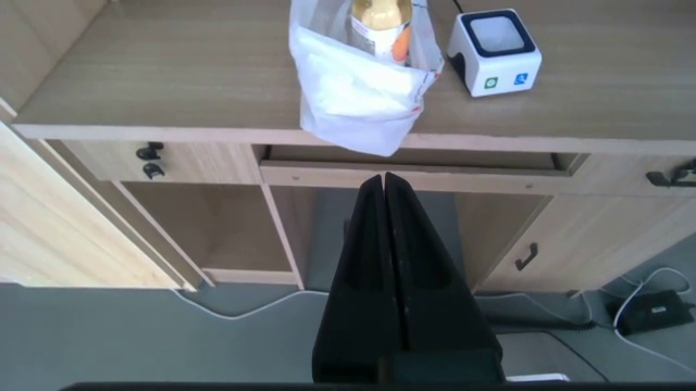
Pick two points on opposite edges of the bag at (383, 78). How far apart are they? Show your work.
Real size ~ 16.3 cm
Edge pixels: (299, 78), (436, 78)
Apparent size = 436 - 299 = 137 px
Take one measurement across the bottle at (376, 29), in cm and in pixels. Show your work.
Real size ~ 6.8 cm
Edge pixels: (353, 28), (409, 32)
Apparent size = sqrt((409 - 353)**2 + (32 - 28)**2) = 56 px
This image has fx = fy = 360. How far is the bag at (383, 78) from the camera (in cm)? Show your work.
Depth = focal length * real size / apparent size = 360 * 16.3 / 137 = 42.8 cm
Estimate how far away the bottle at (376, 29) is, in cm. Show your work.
Depth = focal length * real size / apparent size = 360 * 6.8 / 56 = 43.7 cm
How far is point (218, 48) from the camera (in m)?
0.612
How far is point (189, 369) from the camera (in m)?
1.009
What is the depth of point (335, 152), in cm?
60.7
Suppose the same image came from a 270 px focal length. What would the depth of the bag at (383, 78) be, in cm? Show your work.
Depth = focal length * real size / apparent size = 270 * 16.3 / 137 = 32.1 cm
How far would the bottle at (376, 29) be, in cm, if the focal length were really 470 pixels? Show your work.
Depth = focal length * real size / apparent size = 470 * 6.8 / 56 = 57.1 cm
